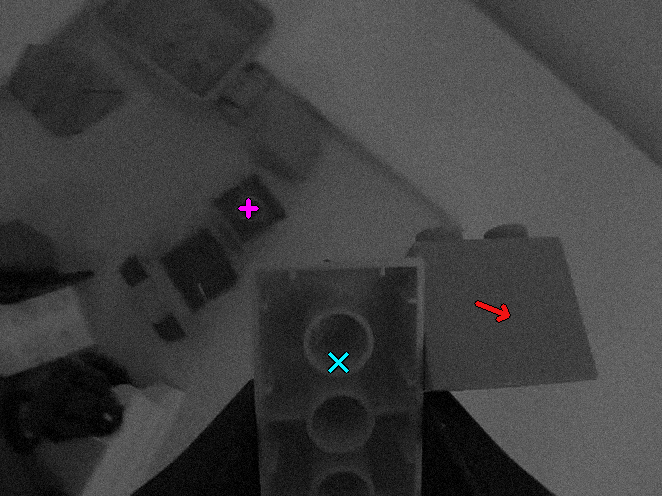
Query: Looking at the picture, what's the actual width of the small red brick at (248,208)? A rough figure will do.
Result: 3 centimeters.
